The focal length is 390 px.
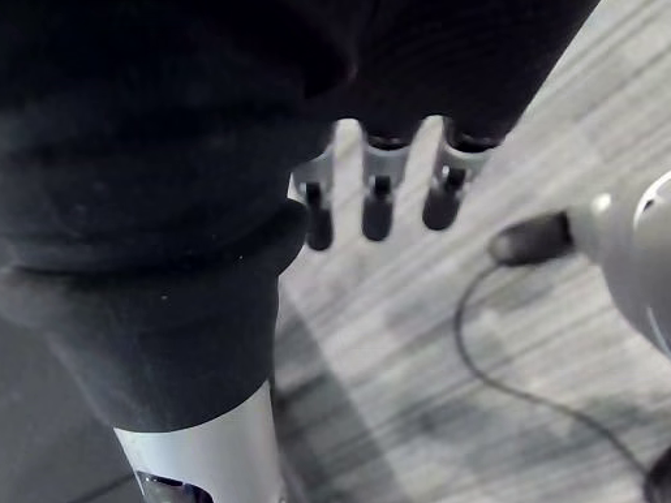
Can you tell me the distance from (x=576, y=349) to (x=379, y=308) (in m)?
0.308

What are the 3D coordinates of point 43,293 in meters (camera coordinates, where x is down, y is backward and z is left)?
(0.005, -0.050, 0.036)

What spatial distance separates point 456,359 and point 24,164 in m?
0.656

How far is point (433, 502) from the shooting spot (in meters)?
0.649

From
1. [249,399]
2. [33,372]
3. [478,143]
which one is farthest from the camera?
[33,372]

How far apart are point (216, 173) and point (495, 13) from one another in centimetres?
5.0

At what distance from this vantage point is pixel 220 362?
0.198ft

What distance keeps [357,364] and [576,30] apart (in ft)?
2.240

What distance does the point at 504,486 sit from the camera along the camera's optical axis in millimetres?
594

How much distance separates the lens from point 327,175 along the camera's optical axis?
5.36 inches

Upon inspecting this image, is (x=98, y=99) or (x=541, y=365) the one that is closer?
(x=98, y=99)

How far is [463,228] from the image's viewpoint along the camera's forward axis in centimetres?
61.9

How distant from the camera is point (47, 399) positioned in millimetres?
367

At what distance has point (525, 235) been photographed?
555 mm

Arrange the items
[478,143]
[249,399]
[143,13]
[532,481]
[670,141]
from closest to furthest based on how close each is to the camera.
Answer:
[143,13], [249,399], [478,143], [670,141], [532,481]

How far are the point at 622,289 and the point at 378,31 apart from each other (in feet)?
0.858

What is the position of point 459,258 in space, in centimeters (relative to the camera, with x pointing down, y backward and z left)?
(1.2, -62.3, -19.9)

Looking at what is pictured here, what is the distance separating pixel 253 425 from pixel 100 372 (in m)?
0.030

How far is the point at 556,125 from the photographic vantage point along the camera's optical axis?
21.90 inches

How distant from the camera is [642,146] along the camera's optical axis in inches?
20.10

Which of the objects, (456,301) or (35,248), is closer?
(35,248)

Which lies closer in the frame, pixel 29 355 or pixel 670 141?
pixel 29 355

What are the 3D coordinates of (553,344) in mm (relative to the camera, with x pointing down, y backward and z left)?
(138, -561, -322)
